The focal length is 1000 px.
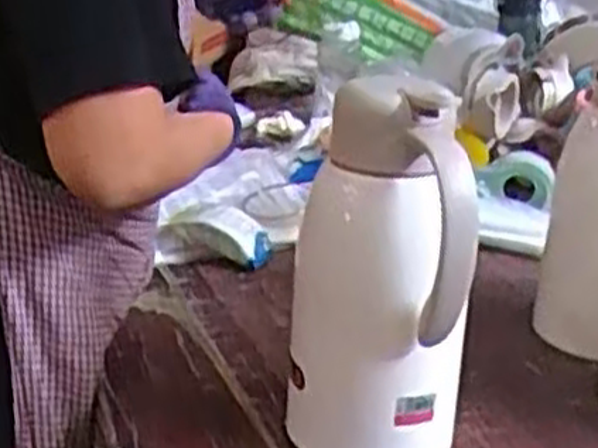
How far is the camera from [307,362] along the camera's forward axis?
0.782 meters

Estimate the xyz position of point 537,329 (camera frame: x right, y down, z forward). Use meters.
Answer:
(0.231, 0.103, 0.990)

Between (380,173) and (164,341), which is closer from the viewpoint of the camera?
(380,173)

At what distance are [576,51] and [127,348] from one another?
2.786 feet

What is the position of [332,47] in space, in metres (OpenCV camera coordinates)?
(0.051, -0.270, 1.557)

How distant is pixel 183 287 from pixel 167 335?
5.28 inches

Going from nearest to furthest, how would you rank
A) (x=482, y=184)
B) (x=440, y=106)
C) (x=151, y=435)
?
(x=440, y=106)
(x=151, y=435)
(x=482, y=184)

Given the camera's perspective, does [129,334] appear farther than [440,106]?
Yes

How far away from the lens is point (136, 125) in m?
0.717

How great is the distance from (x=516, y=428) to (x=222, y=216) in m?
0.405

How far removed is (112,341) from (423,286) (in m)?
0.320

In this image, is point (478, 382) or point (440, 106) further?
point (478, 382)

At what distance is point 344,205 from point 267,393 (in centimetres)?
22.0

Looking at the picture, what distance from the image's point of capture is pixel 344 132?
0.704 metres

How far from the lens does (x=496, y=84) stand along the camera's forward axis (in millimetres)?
1305

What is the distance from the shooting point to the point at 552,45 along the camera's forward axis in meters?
1.471

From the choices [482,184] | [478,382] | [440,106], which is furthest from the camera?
[482,184]

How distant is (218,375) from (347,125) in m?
0.303

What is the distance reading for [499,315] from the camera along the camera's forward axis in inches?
41.13

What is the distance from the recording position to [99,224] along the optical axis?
82.4 cm

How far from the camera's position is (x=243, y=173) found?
4.038ft

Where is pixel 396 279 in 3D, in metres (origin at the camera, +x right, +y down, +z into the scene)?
(0.068, 0.039, 0.711)

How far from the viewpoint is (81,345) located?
0.820 metres
